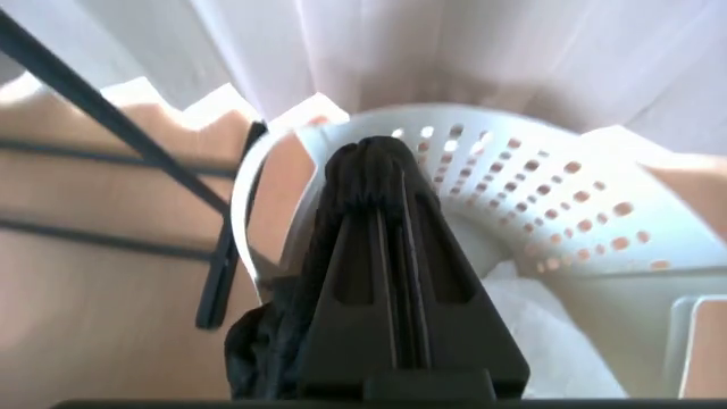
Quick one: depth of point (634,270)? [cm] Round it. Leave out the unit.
41
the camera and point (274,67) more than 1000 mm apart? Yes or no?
No.
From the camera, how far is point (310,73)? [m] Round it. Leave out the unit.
0.68
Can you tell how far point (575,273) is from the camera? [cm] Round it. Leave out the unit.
49
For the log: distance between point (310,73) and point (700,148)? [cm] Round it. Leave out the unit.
71
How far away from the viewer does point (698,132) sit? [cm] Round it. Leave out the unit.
60
